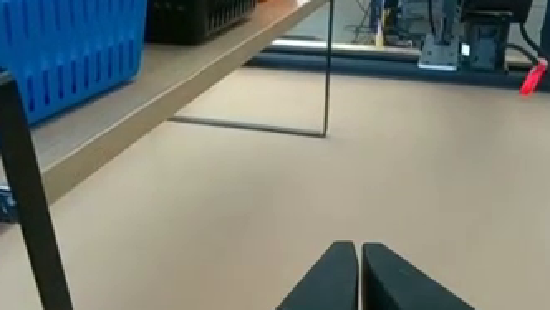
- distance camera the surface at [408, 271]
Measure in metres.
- 0.088 metres
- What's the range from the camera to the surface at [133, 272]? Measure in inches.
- 12.9 inches
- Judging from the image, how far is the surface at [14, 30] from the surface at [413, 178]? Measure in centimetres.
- 29.7 centimetres
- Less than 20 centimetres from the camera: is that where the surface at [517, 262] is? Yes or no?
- no
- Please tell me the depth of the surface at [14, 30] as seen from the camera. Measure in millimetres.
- 198 millimetres
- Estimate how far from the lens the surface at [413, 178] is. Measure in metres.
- 0.409 metres
